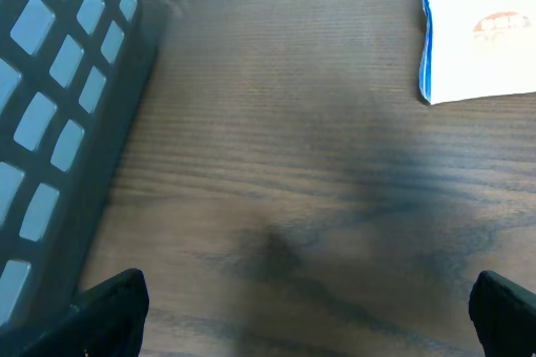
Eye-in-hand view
Query: right shift needed to reach the grey basket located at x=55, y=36? (yes/no)
Result: no
Query: Does the TCP fall short of the grey basket after 0.19 metres along its heading? (yes/no)
Result: no
Query: Based on the hand-eye camera, up or down to aim at the grey basket?
Result: up
